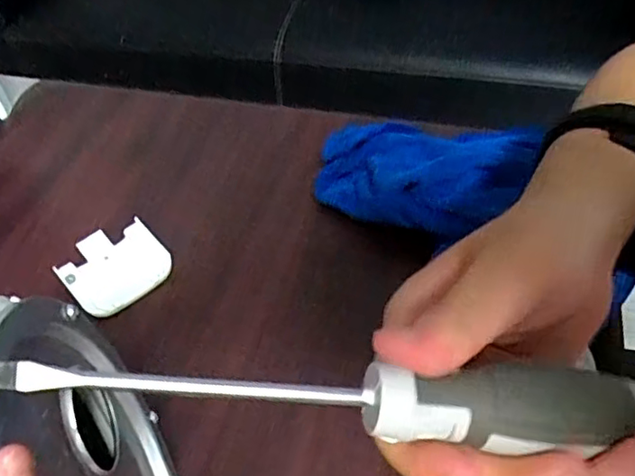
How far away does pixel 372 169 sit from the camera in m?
0.464

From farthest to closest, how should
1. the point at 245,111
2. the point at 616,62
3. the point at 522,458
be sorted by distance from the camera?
1. the point at 245,111
2. the point at 616,62
3. the point at 522,458

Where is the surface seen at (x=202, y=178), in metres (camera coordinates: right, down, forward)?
(-0.130, -0.067, 0.665)

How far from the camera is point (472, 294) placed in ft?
0.580

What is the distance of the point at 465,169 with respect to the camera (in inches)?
17.34

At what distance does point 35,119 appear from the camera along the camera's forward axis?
622 millimetres

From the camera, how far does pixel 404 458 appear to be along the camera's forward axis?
17.0 cm

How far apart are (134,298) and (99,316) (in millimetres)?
27

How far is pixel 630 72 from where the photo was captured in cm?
34.7

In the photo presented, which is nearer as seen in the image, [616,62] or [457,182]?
[616,62]

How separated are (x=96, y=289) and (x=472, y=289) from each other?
0.337 m

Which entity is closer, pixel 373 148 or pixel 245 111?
pixel 373 148

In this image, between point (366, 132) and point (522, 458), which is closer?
point (522, 458)

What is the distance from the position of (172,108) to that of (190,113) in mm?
19

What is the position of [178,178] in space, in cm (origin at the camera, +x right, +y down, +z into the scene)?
(-15.7, -6.7, 66.3)

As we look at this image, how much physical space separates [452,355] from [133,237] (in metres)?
0.351

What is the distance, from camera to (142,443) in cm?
28.3

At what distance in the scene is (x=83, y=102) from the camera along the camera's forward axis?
61.9 cm

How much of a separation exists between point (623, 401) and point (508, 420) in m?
0.039

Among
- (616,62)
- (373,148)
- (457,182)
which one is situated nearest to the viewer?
(616,62)

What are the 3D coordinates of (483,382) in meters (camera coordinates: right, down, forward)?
(0.048, 0.042, 0.171)

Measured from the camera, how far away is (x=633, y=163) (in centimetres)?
26.0

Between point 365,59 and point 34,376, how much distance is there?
166.5cm
